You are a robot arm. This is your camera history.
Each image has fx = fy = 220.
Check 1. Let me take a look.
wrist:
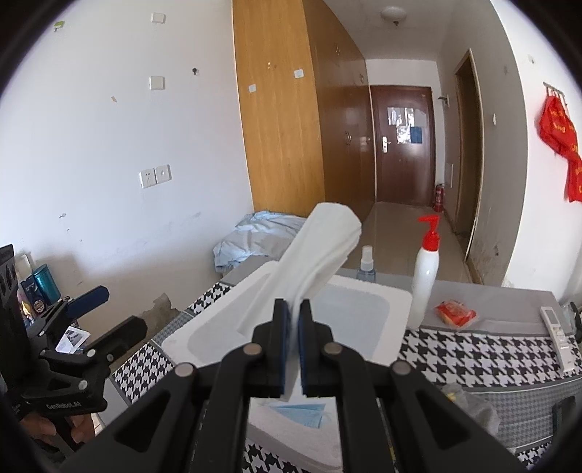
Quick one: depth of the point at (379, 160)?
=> 327.9cm
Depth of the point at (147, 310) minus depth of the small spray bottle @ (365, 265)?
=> 61.8cm
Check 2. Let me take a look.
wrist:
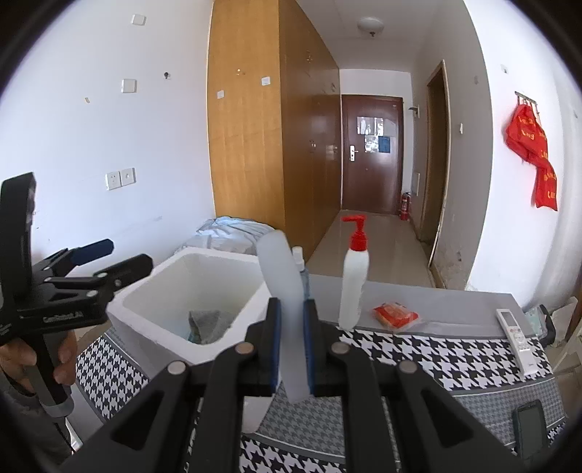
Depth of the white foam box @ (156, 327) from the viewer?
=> 16.4cm
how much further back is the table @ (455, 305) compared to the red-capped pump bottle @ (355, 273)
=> 5.9cm
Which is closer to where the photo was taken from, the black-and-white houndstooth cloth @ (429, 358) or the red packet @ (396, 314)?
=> the black-and-white houndstooth cloth
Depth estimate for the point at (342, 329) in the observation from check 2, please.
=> 37.3cm
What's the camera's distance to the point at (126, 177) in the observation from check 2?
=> 89.4cm
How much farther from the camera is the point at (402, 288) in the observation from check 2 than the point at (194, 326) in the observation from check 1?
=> 28.1cm
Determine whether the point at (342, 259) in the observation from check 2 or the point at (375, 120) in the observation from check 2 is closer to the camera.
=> the point at (342, 259) in the observation from check 2
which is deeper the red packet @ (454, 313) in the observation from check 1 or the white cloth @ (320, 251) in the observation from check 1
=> the red packet
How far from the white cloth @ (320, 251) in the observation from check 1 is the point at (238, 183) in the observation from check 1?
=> 149.8cm
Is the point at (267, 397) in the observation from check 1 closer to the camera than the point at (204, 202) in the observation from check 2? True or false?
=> true
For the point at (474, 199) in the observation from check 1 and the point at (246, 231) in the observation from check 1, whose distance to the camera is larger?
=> the point at (474, 199) in the observation from check 1
